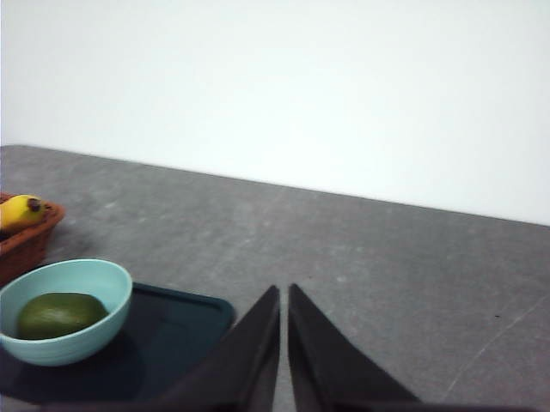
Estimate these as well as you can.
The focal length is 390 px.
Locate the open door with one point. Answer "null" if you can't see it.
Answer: null
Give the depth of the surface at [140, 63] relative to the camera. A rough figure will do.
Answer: The surface at [140, 63] sits about 751mm away.
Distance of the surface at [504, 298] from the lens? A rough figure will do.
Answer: I'd estimate 488mm.
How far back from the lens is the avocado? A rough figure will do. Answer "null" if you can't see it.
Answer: 347mm.
